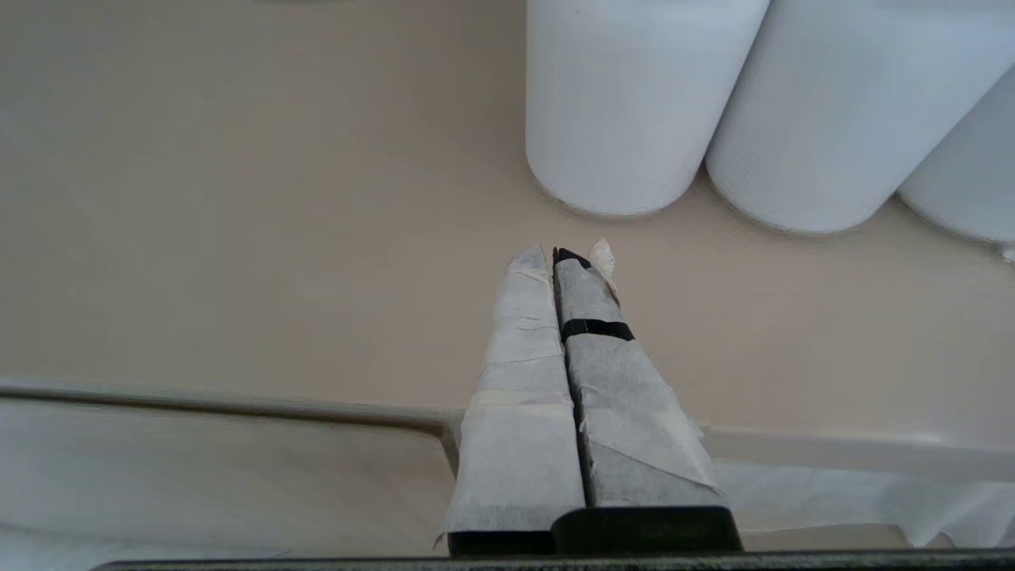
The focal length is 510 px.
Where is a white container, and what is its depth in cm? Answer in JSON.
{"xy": [636, 62], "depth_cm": 19.4}
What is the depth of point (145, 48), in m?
0.368
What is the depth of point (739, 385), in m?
0.227
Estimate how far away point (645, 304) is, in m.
0.252
